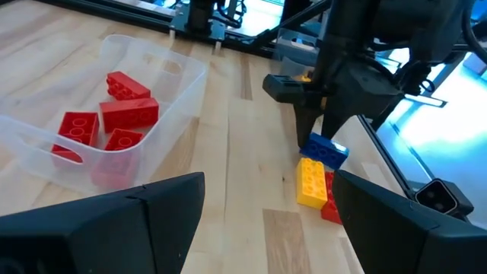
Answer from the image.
Which direction, left or right, must x grow across the image so that the yellow-orange block at (x=312, y=190) gets a smaller x than the red block at (x=125, y=90)? Format: JSON -> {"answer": "left"}
Sweeping your eyes across from the left edge, would the red block at (x=125, y=90) be seen after or before the midpoint? Format: JSON -> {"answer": "before"}
If a level laser beam moves downward across the image from its top, which of the blue block at (x=322, y=148) or the yellow-orange block at (x=312, y=190) does it cross first? Format: JSON -> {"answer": "the blue block"}
Suppose I mirror this picture across its vertical axis. Would the blue block at (x=322, y=148) then appear on the right or left? Format: JSON -> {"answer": "left"}
